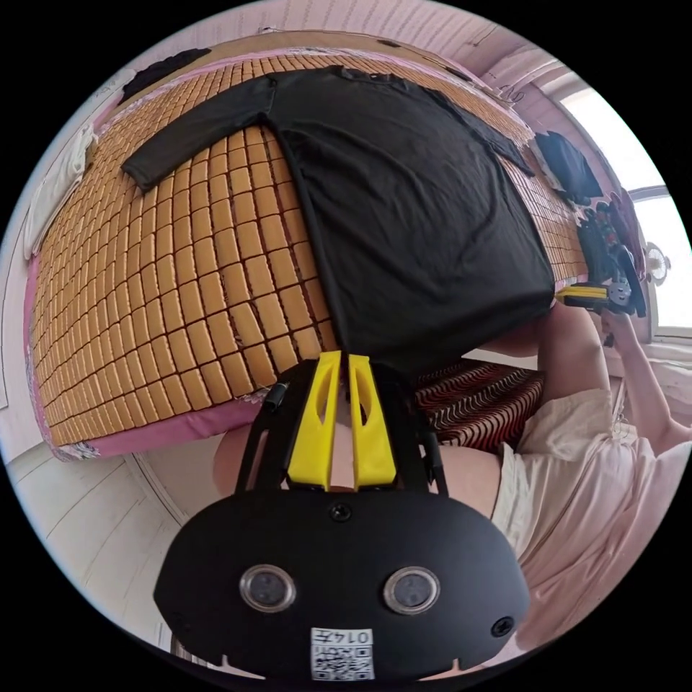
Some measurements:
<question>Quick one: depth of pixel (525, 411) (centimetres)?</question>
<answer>30.2 centimetres</answer>
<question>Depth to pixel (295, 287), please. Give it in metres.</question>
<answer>0.191 metres</answer>
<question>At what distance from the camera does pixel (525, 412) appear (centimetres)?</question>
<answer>30.2 centimetres</answer>
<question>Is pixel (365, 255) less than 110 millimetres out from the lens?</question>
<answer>no</answer>
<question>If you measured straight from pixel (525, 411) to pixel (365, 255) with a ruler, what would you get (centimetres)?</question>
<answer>41.0 centimetres</answer>
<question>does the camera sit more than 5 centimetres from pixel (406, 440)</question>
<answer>yes</answer>
